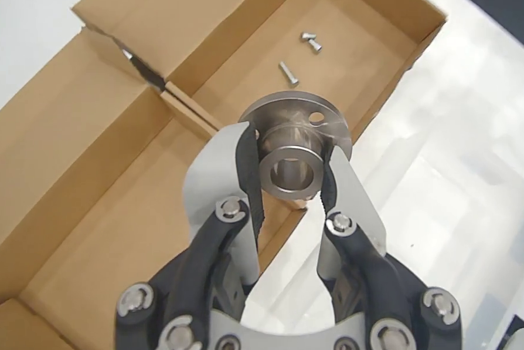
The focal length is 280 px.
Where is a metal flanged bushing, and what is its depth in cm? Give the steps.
Location: (295, 124)
Opposite edges: (283, 92), (317, 193)
Size in the image = √((317 - 283)² + (193 - 92)²) = 107 px
Physical size ≈ 4.8 cm
Depth = focal length × physical size / size in the image = 280 × 4.8 / 107 = 12.6 cm
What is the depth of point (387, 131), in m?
0.406
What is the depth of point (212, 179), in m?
0.097
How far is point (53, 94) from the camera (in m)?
0.409
